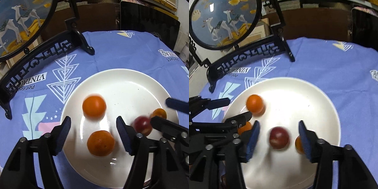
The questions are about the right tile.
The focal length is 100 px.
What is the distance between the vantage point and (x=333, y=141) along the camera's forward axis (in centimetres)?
13.4

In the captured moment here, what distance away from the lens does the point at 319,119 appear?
180mm

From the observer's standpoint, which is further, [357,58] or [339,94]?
[357,58]

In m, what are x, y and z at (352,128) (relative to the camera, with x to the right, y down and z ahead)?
(0.144, 0.067, 0.154)

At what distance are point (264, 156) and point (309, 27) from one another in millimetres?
1040

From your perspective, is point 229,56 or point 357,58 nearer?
point 357,58

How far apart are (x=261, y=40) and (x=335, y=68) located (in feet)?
0.916

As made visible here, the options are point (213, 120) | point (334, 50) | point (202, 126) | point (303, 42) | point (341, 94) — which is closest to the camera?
point (202, 126)

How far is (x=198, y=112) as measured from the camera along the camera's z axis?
115 millimetres

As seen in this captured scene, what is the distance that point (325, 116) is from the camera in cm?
17.2

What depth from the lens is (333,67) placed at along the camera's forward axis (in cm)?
26.9

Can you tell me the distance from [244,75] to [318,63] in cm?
27.3

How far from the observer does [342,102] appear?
0.637 feet

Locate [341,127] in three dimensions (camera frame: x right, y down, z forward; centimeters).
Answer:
(11.9, 6.5, 16.4)

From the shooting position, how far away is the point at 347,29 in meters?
0.617

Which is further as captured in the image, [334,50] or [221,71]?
[221,71]

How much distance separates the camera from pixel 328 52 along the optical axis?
1.059 ft

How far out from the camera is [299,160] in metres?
0.145

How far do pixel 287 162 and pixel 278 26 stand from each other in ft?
1.309

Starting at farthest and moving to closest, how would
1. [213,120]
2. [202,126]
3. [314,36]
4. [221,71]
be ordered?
[314,36] → [221,71] → [213,120] → [202,126]

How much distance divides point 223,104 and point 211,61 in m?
1.281

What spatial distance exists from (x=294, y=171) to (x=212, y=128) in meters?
0.149

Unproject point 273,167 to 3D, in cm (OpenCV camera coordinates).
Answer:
(-1.7, 13.7, 14.4)
